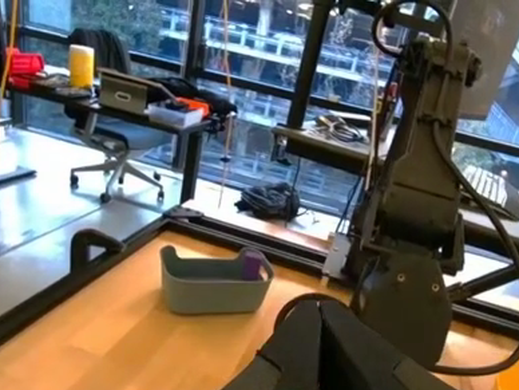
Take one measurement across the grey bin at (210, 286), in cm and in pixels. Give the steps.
True size ≈ 14.8 cm
Opposite edges: (162, 280), (272, 280)
Size in the image = 272 - 162 = 110 px
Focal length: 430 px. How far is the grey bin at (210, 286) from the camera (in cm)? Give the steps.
Depth = focal length · true size / size in the image = 430 · 14.8 / 110 = 57.9 cm
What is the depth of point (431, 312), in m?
0.318
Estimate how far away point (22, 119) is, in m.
3.750
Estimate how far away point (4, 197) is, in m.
2.683
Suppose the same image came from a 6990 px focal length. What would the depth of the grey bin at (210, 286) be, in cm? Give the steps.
Depth = focal length · true size / size in the image = 6990 · 14.8 / 110 = 940.5 cm
